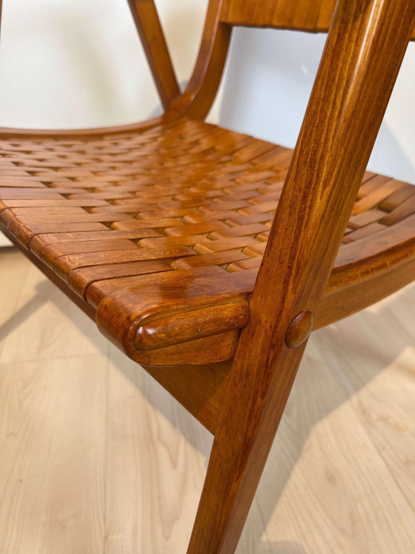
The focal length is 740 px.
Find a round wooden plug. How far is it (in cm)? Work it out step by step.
Pixel: (299, 329)
Edge pixels: (288, 347), (309, 310)
Size in the image = √((309 − 288)² + (347 − 310)²) = 43 px
True size ≈ 1.9 cm
Distance = focal length × true size ÷ size in the image = 740 × 1.9 ÷ 43 = 32.7 cm
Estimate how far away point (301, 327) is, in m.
0.331
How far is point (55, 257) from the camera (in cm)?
37.6
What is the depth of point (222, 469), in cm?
36.7
